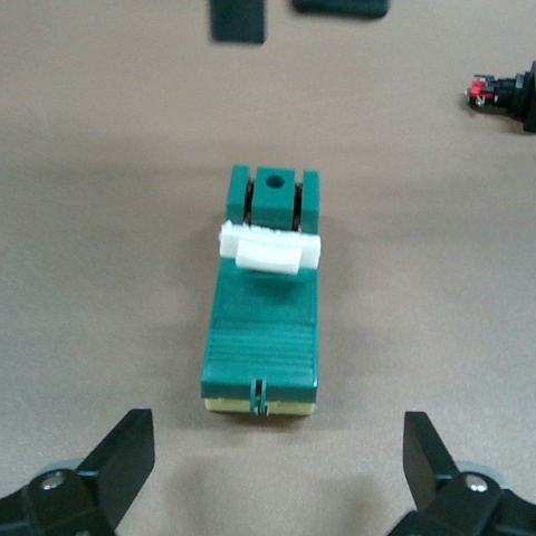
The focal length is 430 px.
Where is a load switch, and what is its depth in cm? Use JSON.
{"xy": [264, 324], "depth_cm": 17.2}
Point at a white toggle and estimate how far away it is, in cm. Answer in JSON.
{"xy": [270, 247], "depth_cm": 17.3}
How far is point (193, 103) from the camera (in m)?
0.314
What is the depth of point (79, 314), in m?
0.199
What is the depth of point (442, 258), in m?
0.241
